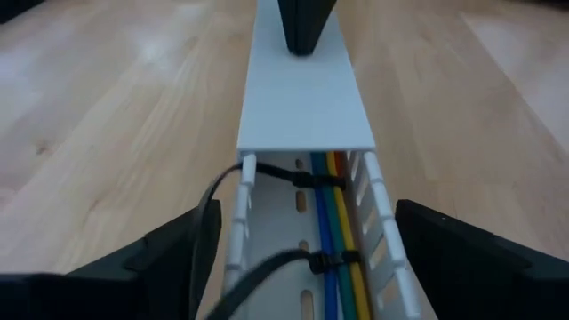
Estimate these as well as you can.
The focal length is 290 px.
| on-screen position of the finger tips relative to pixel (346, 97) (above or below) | below |
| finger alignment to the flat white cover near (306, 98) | left 0 cm; up 4 cm |
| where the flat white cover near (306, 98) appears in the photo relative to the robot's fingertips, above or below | above |
